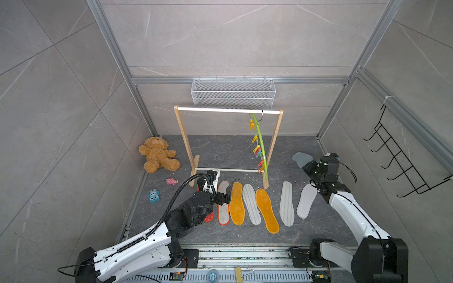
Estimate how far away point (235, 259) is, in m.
0.763
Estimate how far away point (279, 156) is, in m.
1.118
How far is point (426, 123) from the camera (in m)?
0.606
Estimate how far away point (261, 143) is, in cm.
73.2
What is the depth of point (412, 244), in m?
0.637
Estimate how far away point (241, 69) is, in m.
0.914
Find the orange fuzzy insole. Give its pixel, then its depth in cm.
(264, 202), 91.4 cm
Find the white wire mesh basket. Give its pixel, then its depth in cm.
(264, 90), 93.9 cm
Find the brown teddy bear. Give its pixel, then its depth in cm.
(156, 151), 104.1 cm
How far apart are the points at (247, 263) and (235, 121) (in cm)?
80.5
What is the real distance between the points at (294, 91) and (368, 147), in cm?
48.3
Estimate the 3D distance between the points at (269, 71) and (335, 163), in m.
0.580
